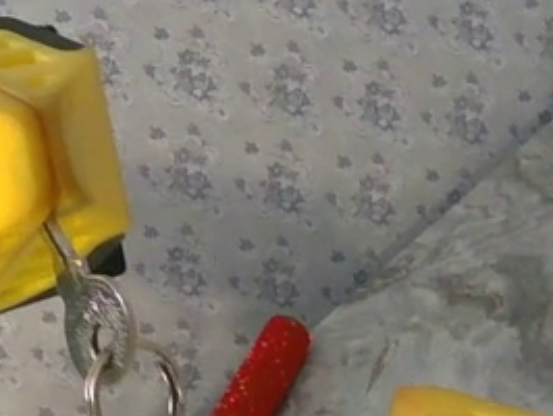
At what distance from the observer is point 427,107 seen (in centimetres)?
77.3

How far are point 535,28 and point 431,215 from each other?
0.200 meters

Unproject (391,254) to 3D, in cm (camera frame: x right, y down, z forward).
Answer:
(10.3, 4.1, 78.6)

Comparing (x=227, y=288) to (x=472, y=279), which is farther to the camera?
(x=227, y=288)

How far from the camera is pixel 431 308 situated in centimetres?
62.5

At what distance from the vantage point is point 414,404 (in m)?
0.091

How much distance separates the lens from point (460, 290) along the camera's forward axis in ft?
2.042

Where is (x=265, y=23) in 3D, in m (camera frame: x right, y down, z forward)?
(-0.010, -0.164, 0.718)

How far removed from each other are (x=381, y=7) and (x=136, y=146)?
25.6 centimetres

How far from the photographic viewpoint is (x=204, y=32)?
704 mm

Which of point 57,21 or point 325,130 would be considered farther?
point 325,130

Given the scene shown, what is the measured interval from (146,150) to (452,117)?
28.6cm

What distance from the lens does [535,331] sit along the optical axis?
535mm

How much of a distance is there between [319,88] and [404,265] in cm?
17.1

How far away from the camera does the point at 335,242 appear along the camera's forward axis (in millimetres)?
768

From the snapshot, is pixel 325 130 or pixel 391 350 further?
pixel 325 130

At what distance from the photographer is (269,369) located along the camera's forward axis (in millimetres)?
641
